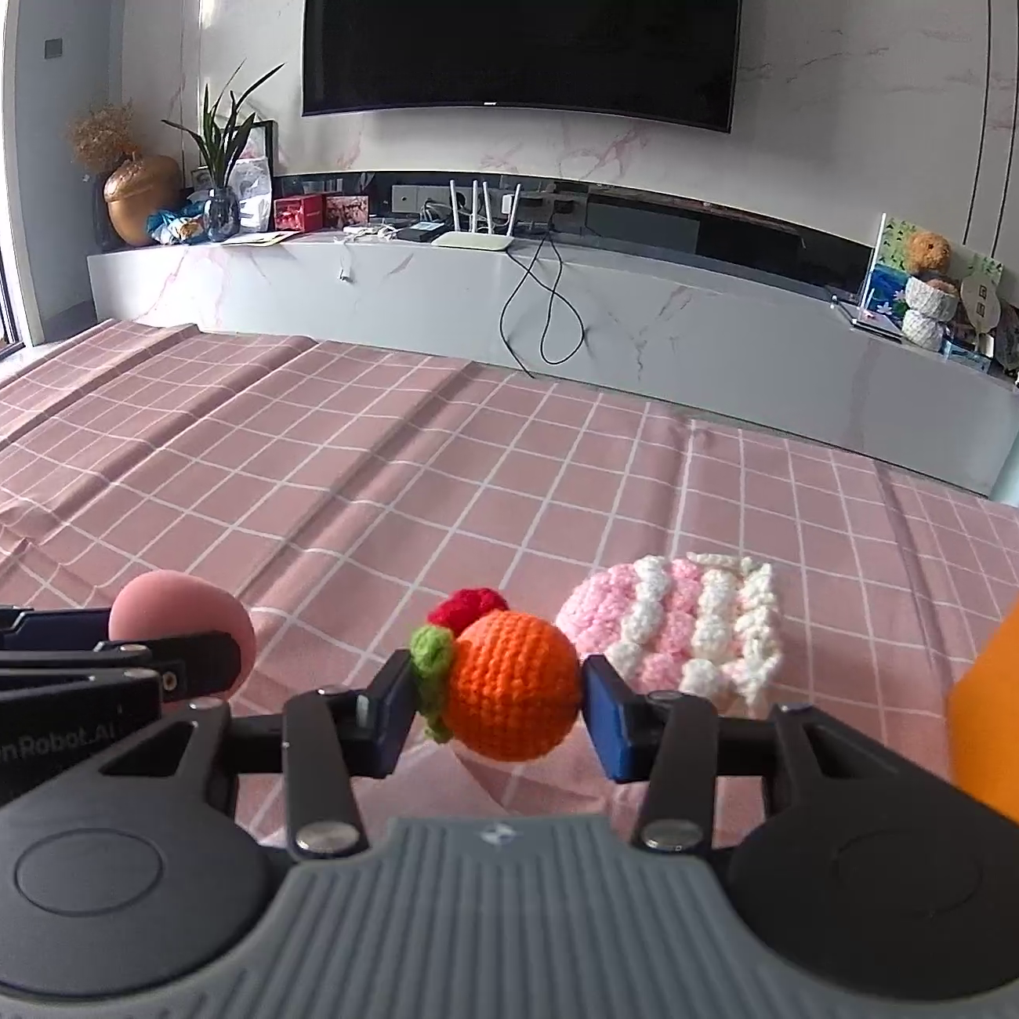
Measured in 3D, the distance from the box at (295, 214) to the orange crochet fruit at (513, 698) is 189.8 centimetres.
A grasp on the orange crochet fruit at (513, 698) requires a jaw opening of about 3.0 centimetres.
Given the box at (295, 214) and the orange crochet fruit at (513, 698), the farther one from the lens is the box.
